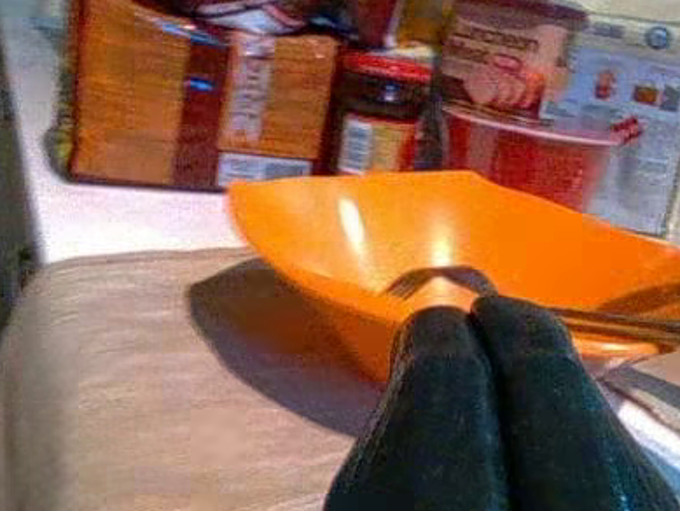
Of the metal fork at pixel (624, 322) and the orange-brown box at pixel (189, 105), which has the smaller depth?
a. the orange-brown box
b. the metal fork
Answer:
b
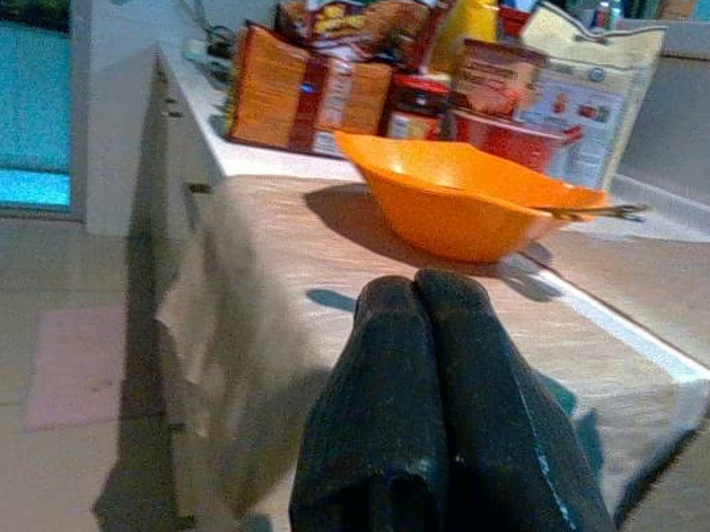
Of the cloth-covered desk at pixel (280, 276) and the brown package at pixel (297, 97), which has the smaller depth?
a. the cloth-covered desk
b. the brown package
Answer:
a
